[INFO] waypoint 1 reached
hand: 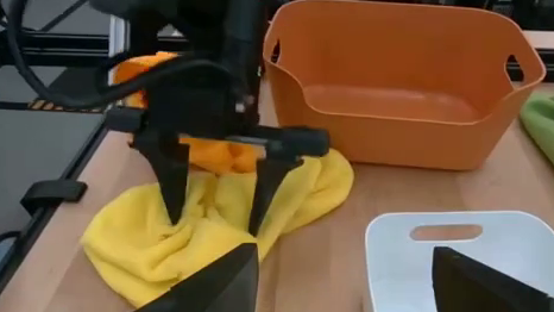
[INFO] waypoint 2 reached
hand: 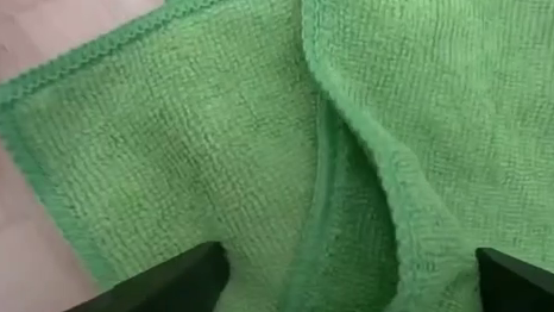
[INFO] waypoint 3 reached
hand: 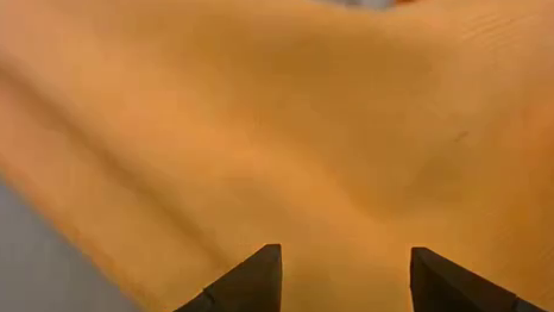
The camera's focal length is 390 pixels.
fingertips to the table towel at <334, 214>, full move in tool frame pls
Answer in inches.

Left: 0.1 inches, then up: 0.2 inches, then forward: 0.7 inches

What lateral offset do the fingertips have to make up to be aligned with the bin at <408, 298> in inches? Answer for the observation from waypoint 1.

Right: 2.7 inches

